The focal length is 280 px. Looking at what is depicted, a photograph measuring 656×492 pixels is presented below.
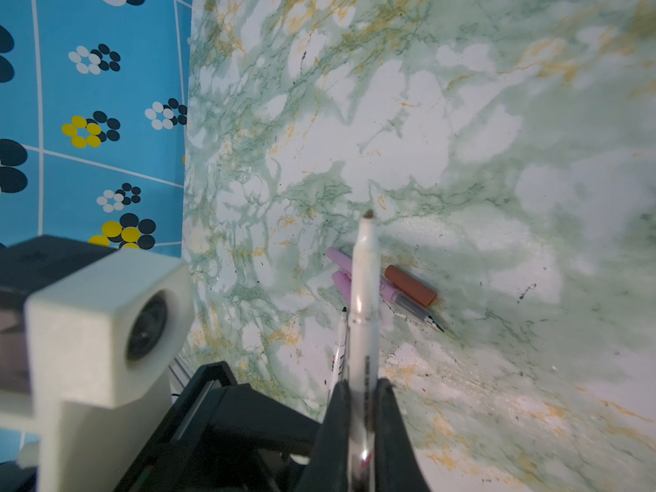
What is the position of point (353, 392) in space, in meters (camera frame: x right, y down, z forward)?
(0.008, 0.042, 0.085)

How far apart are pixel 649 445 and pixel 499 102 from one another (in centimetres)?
18.4

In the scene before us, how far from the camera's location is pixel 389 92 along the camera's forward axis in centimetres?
21.3

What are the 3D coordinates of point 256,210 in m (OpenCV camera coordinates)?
(-0.088, -0.043, 0.358)

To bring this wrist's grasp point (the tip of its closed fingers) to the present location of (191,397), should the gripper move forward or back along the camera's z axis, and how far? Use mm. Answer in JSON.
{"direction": "forward", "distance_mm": 42}

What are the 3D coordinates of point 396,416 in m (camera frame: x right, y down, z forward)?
(0.019, 0.043, 0.073)

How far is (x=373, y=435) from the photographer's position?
80mm

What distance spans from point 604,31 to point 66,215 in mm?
683

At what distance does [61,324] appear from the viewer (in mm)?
67

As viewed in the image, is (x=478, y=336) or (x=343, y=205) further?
(x=343, y=205)

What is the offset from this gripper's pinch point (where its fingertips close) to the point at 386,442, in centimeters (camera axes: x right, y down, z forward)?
(0.5, -0.4, -2.9)

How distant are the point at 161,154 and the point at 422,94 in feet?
1.794

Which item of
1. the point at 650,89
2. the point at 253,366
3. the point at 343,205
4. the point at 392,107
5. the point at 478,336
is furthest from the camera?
the point at 253,366

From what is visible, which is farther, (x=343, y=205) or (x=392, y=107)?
(x=343, y=205)

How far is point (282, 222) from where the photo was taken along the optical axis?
0.319 metres

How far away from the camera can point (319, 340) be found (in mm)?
281

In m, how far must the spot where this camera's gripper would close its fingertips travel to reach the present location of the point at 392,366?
0.138

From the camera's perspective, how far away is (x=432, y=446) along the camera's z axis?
0.644 ft

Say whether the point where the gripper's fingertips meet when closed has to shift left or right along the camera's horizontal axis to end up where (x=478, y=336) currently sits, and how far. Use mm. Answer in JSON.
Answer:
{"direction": "right", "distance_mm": 89}

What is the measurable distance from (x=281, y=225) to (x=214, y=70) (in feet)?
0.927

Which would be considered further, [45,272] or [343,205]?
[343,205]

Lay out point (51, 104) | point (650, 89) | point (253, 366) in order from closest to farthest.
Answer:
point (650, 89), point (253, 366), point (51, 104)

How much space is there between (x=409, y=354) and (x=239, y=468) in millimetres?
131

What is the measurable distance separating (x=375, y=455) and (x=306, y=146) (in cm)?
26.2

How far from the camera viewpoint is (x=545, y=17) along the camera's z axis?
13.9 cm

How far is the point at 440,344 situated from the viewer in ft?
0.620

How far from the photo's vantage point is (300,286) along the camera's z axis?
298mm
